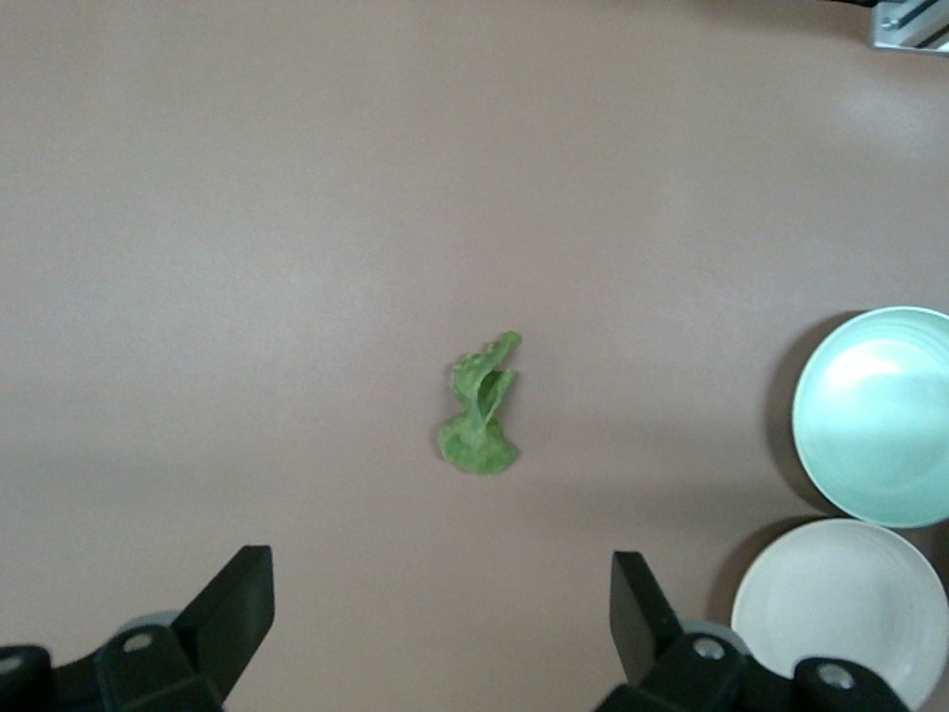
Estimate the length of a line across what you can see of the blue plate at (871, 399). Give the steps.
Actual size ≈ 18.9 cm
Edge pixels: (870, 312), (870, 521)
Size in the image = 521 − 312 = 209 px
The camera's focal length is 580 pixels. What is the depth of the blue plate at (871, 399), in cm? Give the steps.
Distance from the camera = focal length × actual size / size in the image = 580 × 18.9 / 209 = 52.4 cm
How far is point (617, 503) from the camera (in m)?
0.534
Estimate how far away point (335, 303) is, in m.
0.525
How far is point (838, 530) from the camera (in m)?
0.525
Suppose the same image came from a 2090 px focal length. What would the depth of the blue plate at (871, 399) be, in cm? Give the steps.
Distance from the camera = focal length × actual size / size in the image = 2090 × 18.9 / 209 = 189.0 cm
